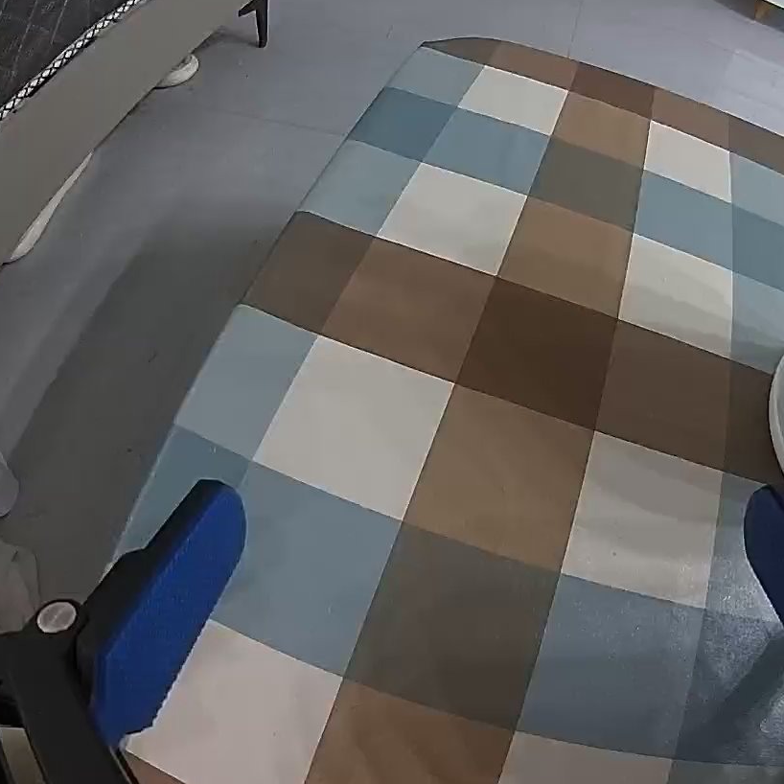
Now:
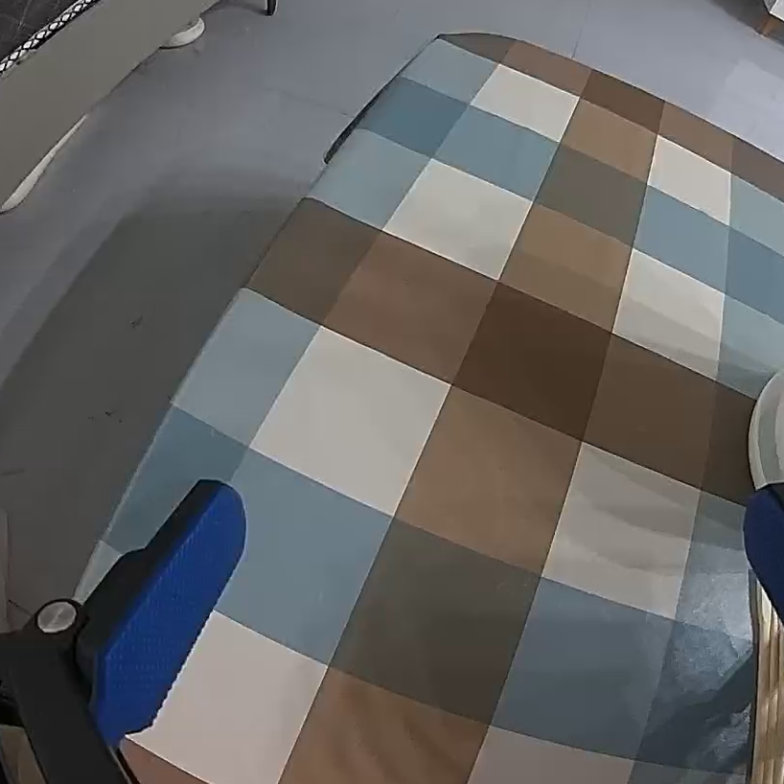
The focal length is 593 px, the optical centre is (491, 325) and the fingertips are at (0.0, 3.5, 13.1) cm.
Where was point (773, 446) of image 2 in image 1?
out of view
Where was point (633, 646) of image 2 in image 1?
[662, 639]
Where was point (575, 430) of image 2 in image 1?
[586, 420]
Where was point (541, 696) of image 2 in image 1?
[567, 697]
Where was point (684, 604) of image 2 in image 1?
[714, 592]
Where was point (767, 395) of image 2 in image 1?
[783, 369]
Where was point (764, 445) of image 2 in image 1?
out of view
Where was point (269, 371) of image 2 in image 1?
[269, 383]
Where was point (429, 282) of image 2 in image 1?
[426, 283]
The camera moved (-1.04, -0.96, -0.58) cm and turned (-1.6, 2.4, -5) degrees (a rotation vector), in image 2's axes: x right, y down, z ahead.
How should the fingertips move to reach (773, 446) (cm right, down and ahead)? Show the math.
Match in image 1: out of view, so can't triangulate
Estimated depth ≈ 24.4 cm
Right of the camera ≈ 12.9 cm
Down from the camera ≈ 5.5 cm
Offset = (right, down, depth) - fingertips = (12.9, 5.5, 24.4) - (0.0, 3.5, 13.1) = (12.9, 2.0, 11.3) cm
Would the fingertips close on that exact spot? no
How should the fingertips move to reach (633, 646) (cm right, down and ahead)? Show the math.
Match in image 1: (662, 639)
Lens distortion: large, but it mostly cancels out here
Without the rotation = (662, 639) rotated by (1.6, -2.4, 5) degrees = (607, 627)
Disparity in x = 607 - 633 = -26 px
Pixels from centre = 607 - 491 = 116 px
Depth = (focal length × move right - pixels from centre × move ahead) / disparity = (593 × (-1.04) - 116 × (-0.58)) / (-26) = (-616.72 - (-67.28)) / (-26) = -549.44 / (-26) = 21.1 cm
Right of the camera ≈ 5.8 cm
Down from the camera ≈ 13.0 cm
Offset = (right, down, depth) - fingertips = (5.8, 13.0, 21.1) - (0.0, 3.5, 13.1) = (5.8, 9.5, 8.0) cm
Would the fingertips close on that exact spot? no
